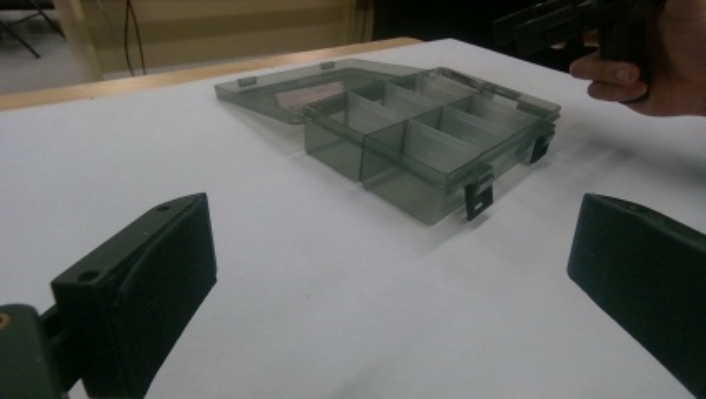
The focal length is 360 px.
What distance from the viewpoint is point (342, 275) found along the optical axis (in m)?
0.196

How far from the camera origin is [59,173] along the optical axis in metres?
0.243

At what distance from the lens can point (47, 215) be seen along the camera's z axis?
21.0 cm

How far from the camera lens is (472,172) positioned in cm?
22.8

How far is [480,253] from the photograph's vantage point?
0.718 feet

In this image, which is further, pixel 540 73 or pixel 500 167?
pixel 540 73

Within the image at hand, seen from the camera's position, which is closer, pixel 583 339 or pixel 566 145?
pixel 583 339

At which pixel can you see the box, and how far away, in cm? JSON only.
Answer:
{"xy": [433, 142], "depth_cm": 25.7}

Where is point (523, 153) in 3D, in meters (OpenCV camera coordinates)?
(0.139, -0.037, 0.293)

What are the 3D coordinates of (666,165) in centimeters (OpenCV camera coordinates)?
(29.6, -3.2, 33.8)

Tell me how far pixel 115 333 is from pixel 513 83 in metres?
0.538

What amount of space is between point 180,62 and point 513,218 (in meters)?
1.534

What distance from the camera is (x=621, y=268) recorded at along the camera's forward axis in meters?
0.080

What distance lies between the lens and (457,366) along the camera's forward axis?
0.159m

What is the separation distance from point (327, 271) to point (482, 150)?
12.8 cm

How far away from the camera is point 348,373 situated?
0.501 ft

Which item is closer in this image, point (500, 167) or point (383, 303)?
point (383, 303)

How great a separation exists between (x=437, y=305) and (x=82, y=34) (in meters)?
1.554
